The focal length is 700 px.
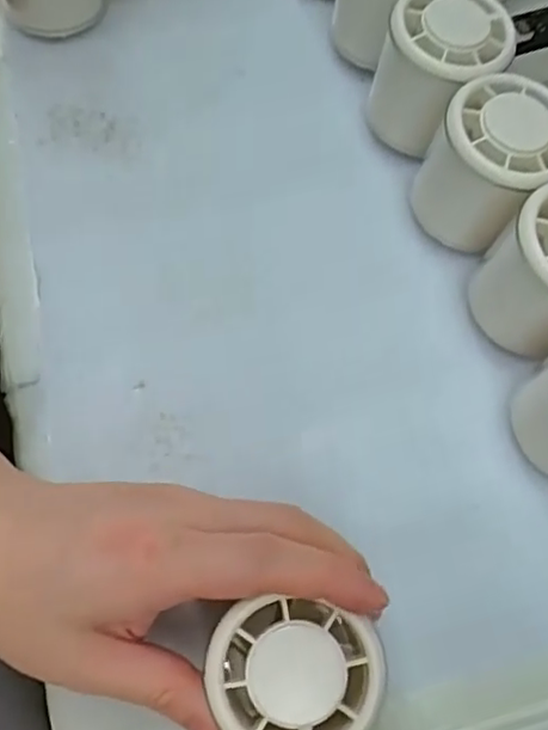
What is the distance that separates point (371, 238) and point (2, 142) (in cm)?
19.7

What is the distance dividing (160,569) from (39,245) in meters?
0.199

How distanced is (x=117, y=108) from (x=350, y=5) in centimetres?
13.0

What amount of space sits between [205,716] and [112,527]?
6.9 centimetres

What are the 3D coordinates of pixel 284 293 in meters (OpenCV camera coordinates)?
(0.005, -0.034, 0.336)

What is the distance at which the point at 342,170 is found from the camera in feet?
1.187

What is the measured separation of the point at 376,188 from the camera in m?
0.357

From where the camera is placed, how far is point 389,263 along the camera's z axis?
0.345 meters

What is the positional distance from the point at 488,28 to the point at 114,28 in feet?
0.657

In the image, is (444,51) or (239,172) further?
(239,172)

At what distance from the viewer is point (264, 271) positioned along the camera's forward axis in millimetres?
340

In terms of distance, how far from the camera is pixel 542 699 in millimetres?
264

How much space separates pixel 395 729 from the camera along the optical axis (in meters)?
0.262

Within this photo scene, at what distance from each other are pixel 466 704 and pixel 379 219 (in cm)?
22.0

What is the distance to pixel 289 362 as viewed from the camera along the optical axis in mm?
329

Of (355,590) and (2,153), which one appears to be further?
(2,153)

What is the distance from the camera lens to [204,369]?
12.79 inches

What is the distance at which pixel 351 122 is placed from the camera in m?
0.373

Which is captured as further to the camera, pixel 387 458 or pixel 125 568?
pixel 387 458

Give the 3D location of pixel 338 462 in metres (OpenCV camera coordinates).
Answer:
(0.029, 0.044, 0.314)

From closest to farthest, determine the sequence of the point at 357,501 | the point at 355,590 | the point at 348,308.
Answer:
the point at 355,590
the point at 357,501
the point at 348,308

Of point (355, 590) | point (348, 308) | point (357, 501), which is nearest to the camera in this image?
point (355, 590)

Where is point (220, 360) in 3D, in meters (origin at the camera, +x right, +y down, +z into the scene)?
(-0.025, -0.002, 0.327)
